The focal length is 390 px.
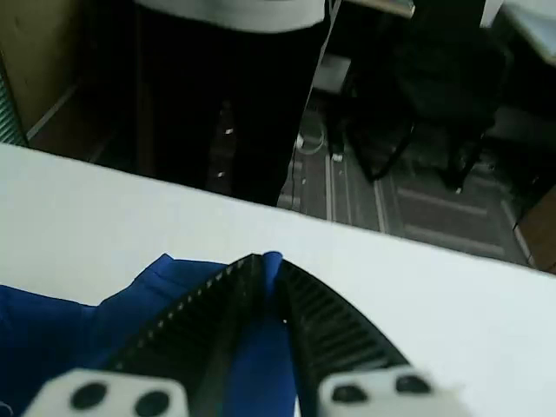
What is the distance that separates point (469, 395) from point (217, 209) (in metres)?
0.357

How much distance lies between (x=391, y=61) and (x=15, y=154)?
5.539 ft

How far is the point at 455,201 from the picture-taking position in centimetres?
200.9

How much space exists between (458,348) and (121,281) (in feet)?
1.253

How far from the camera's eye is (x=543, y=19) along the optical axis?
201.7 cm

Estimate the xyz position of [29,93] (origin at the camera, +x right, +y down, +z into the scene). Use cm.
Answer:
(-77.9, -34.8, 118.0)

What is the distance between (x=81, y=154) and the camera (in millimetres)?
1546

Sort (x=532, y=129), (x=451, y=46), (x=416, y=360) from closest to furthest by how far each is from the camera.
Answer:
1. (x=416, y=360)
2. (x=451, y=46)
3. (x=532, y=129)

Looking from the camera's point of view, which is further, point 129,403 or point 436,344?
point 436,344

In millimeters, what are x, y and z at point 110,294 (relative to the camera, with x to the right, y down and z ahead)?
(-178, 86, 394)

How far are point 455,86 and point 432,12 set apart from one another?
0.351m

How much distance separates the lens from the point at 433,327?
0.465 m

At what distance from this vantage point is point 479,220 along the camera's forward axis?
1.945m

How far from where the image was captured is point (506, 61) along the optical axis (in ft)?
5.494

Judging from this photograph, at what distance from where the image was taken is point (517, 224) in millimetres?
1955

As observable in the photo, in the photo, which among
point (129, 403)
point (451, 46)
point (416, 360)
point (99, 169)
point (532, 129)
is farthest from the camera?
point (532, 129)

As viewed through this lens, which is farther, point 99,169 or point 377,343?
point 99,169

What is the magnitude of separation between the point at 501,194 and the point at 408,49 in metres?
0.977

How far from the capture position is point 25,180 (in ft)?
1.525

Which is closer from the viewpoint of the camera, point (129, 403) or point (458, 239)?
point (129, 403)

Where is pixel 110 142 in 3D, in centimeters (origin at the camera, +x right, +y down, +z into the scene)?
(-73.9, -27.5, 164.1)

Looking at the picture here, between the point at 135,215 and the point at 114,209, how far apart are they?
0.026 m

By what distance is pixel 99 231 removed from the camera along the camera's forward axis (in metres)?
0.442
